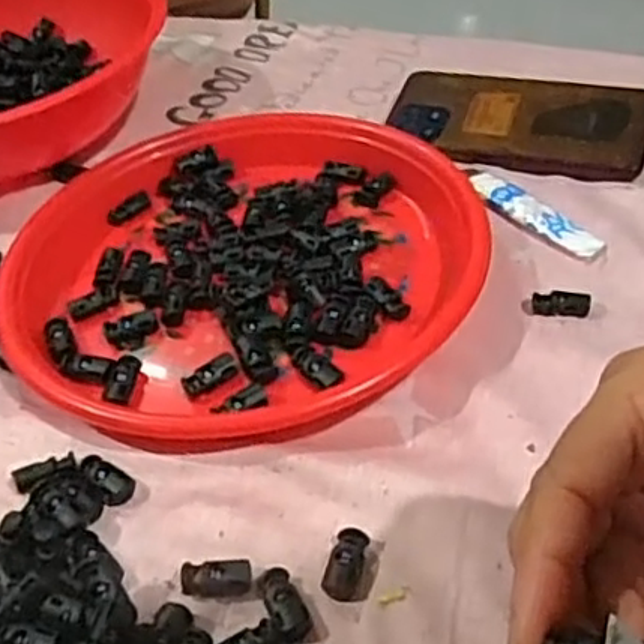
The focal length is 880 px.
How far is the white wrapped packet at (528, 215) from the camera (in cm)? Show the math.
Edge pixels: (469, 174), (598, 256)
True size ≈ 8.8 cm
Size in pixels = √((598 - 469)² + (256 - 174)²) = 153 px
Depth = focal length · true size / size in pixels = 880 · 8.8 / 153 = 50.6 cm
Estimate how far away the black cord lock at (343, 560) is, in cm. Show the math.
Edge pixels: (358, 528), (340, 603)
True size ≈ 3.0 cm
Size in pixels = √((358 - 340)² + (603 - 528)²) = 77 px
Depth = focal length · true size / size in pixels = 880 · 3.0 / 77 = 34.3 cm
